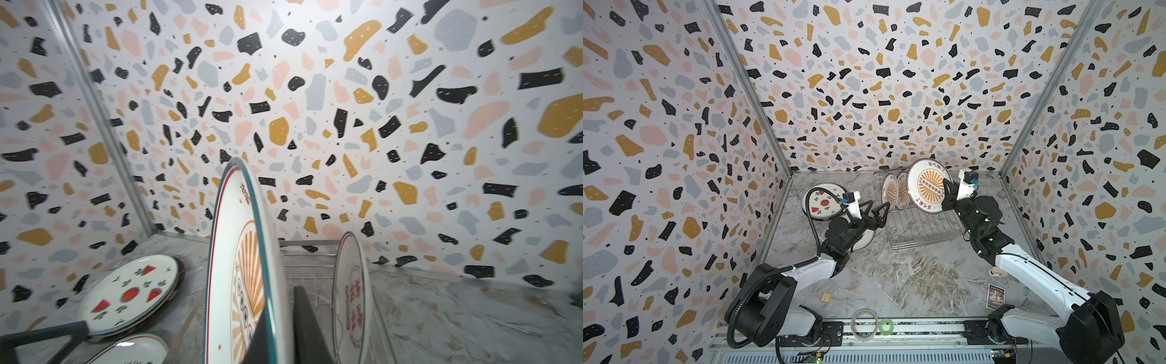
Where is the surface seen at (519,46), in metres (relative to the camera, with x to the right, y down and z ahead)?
(0.367, -0.198, 0.321)

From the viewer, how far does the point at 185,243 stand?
27.44 inches

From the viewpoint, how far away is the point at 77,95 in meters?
0.600

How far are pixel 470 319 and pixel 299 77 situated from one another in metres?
0.561

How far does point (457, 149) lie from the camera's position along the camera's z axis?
1.310ft

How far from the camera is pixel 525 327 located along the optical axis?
36.5 cm

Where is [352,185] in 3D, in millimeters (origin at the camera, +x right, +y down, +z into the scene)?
(160, 12, 497)

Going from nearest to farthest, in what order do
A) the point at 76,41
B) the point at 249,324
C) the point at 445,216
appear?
the point at 249,324 → the point at 445,216 → the point at 76,41

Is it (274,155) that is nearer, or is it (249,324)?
(249,324)

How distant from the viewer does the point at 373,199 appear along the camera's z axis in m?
0.493

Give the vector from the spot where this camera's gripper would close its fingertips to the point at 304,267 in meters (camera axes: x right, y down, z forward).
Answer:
(0.048, 0.168, 0.454)

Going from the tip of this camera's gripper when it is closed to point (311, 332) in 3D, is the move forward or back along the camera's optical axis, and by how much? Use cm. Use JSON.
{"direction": "back", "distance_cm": 2.9}

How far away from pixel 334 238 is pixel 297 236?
0.107 metres

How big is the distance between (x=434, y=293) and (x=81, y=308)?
786 millimetres

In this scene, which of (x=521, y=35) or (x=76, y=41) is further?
(x=76, y=41)

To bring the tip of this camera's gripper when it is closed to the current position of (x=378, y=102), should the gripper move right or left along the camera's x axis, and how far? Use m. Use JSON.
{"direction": "right", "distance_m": 0.186}

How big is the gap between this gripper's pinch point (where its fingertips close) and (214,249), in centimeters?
13.6

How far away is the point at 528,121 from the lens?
1.149 feet

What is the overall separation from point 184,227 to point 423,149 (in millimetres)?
777

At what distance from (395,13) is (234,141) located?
42.4cm

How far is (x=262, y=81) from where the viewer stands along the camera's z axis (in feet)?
1.542

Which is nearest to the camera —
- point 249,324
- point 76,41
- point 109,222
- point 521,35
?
point 249,324

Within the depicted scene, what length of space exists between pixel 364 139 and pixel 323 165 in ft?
0.354

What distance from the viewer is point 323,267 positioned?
1.778 ft

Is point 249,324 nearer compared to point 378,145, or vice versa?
point 249,324

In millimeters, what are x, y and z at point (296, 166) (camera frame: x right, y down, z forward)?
(24, -34, 526)

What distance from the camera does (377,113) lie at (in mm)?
421
